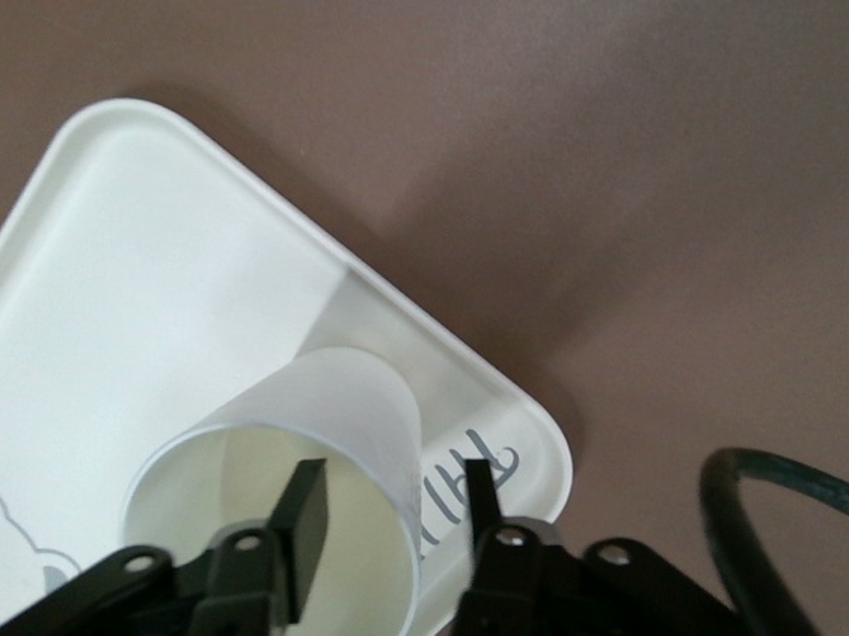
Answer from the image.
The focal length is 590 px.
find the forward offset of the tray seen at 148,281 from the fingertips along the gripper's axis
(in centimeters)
6.1 centimeters.
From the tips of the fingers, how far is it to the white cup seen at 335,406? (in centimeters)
2.9 centimeters.
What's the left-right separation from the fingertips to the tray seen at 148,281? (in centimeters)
Left: 9.5 centimeters.
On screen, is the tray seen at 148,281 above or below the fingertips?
Above.
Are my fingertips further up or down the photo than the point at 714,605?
Up.
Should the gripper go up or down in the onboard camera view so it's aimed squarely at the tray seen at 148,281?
Up.
